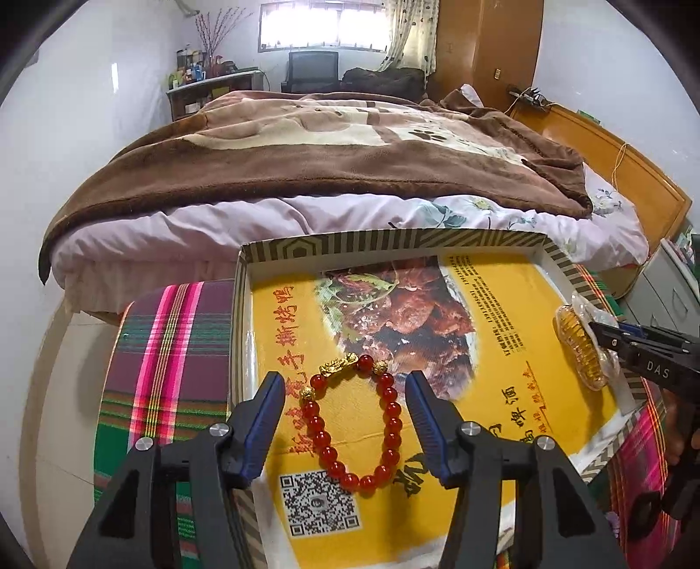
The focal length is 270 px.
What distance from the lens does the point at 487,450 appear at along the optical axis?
0.209 ft

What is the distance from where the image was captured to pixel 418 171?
1.618 ft

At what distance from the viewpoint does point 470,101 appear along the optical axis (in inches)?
49.03

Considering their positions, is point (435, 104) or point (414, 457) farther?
point (435, 104)

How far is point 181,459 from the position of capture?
0.206ft

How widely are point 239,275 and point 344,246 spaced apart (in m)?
0.087

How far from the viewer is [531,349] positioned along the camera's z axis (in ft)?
0.598

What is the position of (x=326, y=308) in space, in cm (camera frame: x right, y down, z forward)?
(-1.5, 0.2, 19.7)

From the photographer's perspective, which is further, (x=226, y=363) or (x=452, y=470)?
(x=226, y=363)

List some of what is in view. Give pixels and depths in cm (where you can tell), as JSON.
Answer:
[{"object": "box", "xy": [393, 243], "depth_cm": 22.2}, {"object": "bracelet", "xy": [357, 422]}]

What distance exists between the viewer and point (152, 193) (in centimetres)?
33.6

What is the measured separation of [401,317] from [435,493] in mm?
123

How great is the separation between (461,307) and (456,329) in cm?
2.5

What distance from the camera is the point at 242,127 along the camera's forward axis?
52.9 centimetres

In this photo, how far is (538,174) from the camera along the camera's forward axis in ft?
2.396

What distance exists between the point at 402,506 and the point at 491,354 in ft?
0.408

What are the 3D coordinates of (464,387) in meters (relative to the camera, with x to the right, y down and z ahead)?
(0.079, 0.054, 0.162)

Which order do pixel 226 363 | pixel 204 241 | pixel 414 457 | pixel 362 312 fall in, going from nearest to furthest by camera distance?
pixel 414 457 → pixel 226 363 → pixel 362 312 → pixel 204 241
